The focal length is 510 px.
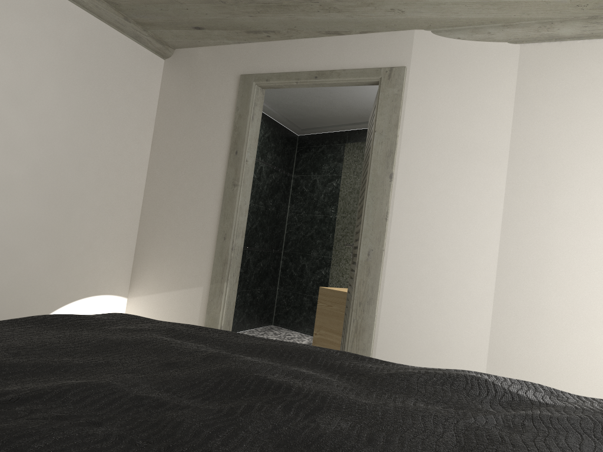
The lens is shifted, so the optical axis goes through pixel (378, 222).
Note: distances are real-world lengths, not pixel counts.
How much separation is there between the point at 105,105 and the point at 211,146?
850 mm

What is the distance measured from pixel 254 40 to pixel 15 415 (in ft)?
12.7

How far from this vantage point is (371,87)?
5.16 m

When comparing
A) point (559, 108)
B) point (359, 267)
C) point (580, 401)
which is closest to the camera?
point (580, 401)

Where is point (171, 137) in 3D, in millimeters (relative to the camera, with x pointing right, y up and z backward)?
(-1834, 749, -4548)

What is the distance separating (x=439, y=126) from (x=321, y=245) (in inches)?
148

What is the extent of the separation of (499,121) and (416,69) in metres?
0.70

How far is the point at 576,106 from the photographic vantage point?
3.29m

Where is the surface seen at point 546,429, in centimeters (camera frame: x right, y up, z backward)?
(39, -48, -119)

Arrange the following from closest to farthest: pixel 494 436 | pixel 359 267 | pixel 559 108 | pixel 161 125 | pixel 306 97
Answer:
pixel 494 436, pixel 559 108, pixel 359 267, pixel 161 125, pixel 306 97

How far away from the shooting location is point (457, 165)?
11.5 feet

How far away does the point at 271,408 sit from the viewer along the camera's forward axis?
3.48ft

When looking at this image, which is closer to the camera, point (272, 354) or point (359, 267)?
point (272, 354)

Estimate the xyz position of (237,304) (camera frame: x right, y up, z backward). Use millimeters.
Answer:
(-1759, -1023, -6386)

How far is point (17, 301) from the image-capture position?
11.6ft

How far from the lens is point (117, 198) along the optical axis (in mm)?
4308

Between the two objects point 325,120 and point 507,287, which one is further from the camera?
point 325,120

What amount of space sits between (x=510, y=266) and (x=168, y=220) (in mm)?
2903

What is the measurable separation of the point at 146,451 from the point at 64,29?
150 inches

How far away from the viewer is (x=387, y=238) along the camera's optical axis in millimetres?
3580

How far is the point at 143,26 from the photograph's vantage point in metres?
4.23

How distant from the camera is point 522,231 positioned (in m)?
3.34

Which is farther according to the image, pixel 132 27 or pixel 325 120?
pixel 325 120
